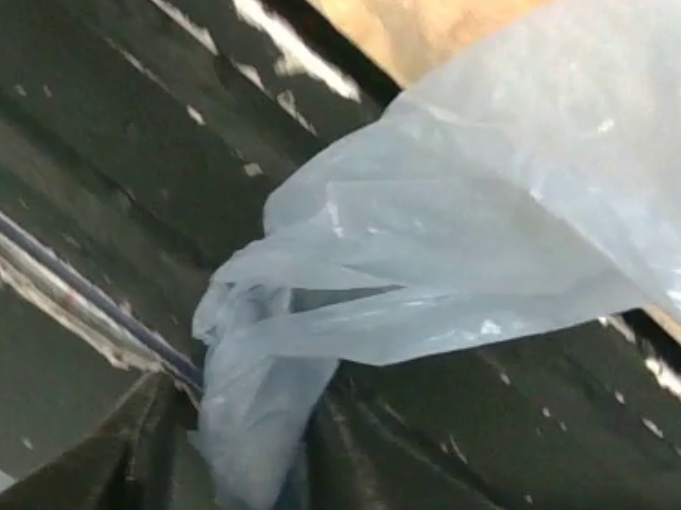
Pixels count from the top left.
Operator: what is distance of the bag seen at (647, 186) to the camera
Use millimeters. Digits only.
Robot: 123
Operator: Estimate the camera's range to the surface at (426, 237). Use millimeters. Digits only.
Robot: 128
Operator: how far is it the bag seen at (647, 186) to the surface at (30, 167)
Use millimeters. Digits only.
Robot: 99
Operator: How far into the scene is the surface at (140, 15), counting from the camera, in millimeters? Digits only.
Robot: 124
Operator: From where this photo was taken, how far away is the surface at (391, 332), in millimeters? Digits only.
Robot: 136
